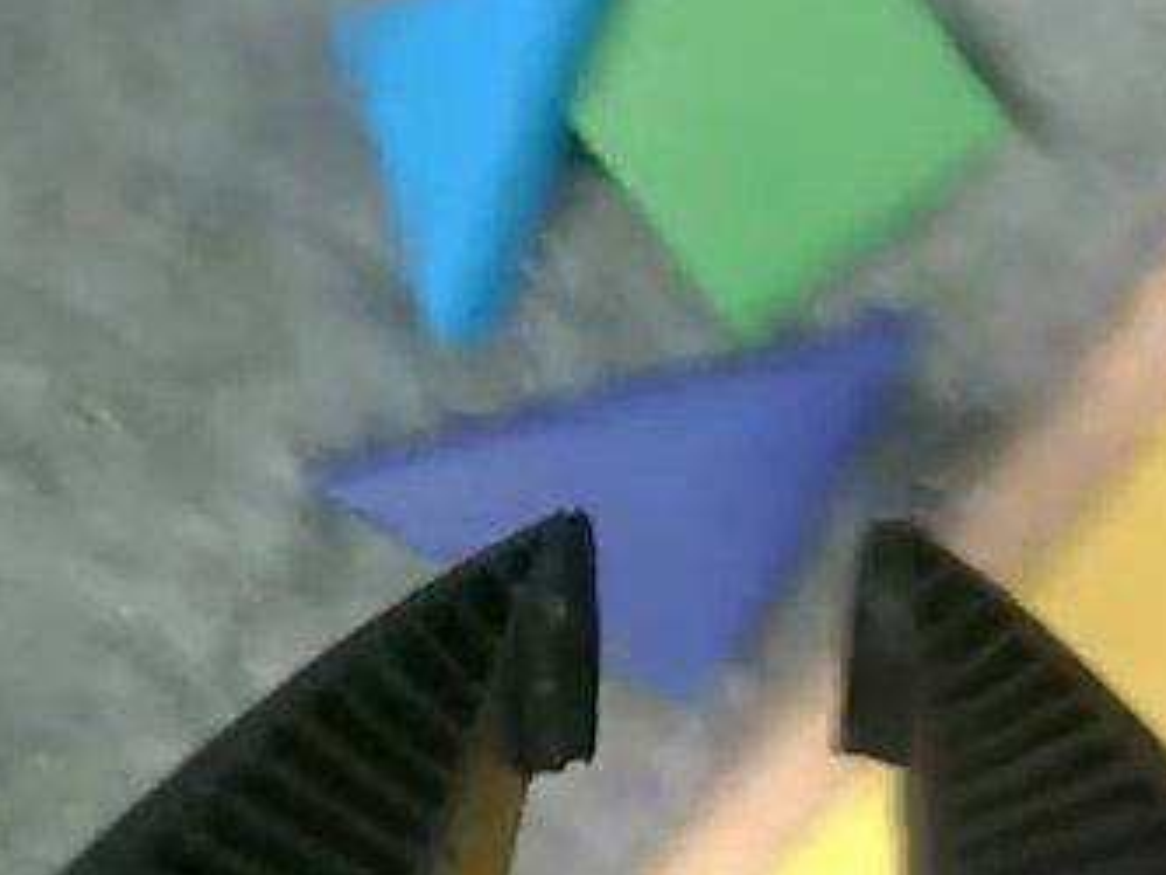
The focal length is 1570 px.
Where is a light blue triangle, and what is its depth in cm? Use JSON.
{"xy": [474, 96], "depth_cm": 15.6}
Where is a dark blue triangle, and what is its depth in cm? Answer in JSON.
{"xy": [653, 484], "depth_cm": 16.7}
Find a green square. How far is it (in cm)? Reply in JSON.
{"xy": [782, 89], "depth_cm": 16.1}
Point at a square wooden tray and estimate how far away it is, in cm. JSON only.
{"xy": [1108, 362], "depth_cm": 16.8}
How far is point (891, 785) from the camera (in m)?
0.175
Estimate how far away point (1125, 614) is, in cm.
17.3
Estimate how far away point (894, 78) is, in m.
0.160
